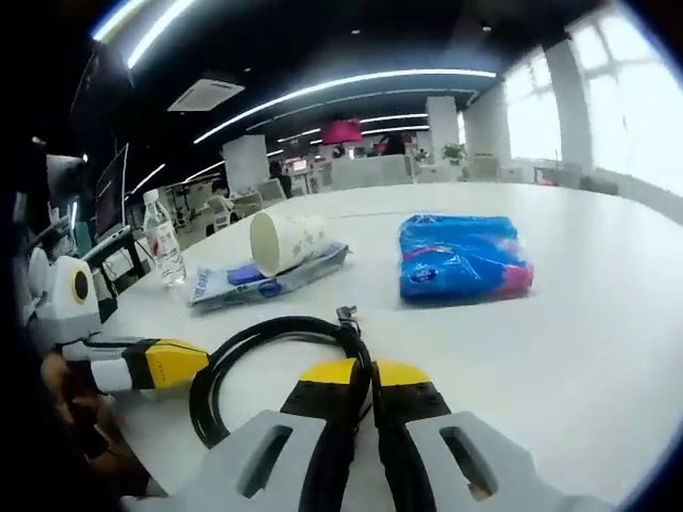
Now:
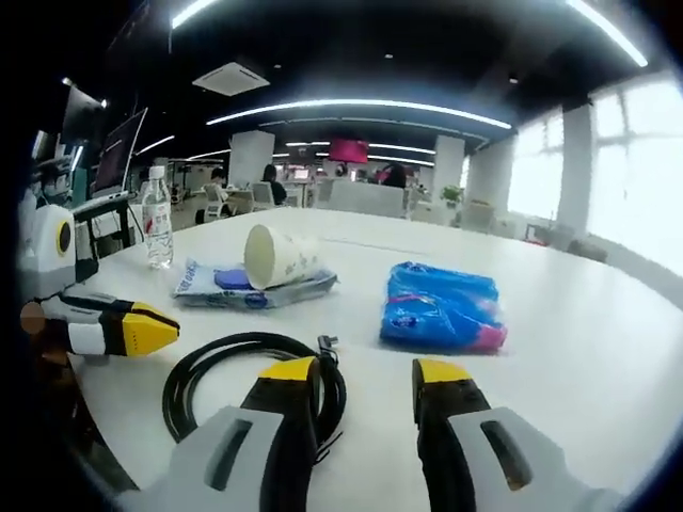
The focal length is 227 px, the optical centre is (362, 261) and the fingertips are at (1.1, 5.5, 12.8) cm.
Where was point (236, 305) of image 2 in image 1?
[252, 298]
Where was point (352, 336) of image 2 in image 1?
[372, 302]
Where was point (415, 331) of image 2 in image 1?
[436, 283]
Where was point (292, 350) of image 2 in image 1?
[313, 328]
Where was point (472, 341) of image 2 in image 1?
[498, 285]
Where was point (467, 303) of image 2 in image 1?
[487, 246]
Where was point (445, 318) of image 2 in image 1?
[466, 264]
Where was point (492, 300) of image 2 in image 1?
[511, 238]
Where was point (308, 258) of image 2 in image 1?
[313, 235]
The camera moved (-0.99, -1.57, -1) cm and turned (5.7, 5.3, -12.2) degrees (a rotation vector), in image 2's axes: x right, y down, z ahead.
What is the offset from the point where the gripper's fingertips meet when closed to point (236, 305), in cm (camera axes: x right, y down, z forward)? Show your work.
Match in image 1: (252, 298)
Lens distortion: too large to triangulate
Estimated depth ≈ 22.4 cm
Right of the camera ≈ -14.3 cm
Down from the camera ≈ 5.0 cm
Offset = (right, down, depth) - fingertips = (-14.3, 5.0, 22.4) - (1.1, 5.5, 12.8) = (-15.4, -0.5, 9.6) cm
Between the fingers? no
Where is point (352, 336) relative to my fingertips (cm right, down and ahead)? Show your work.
Match in image 1: (372, 302)
Lens distortion: small
Without the rotation = (372, 302) rotated by (-5.7, -5.3, 12.2) degrees = (340, 325)
Shift in x = 340 - 352 = -12 px
Pixels from centre = 340 - 362 = -22 px
Depth = (focal length · move right - pixels from centre · move ahead) / shift = (227 · (-0.99) - (-22) · (-1)) / (-12) = (-224.73 - 22) / (-12) = -246.73 / (-12) = 20.6 cm
Right of the camera ≈ -1.0 cm
Down from the camera ≈ 7.1 cm
Offset = (right, down, depth) - fingertips = (-1.0, 7.1, 20.6) - (1.1, 5.5, 12.8) = (-2.1, 1.6, 7.8) cm
Between the fingers? no
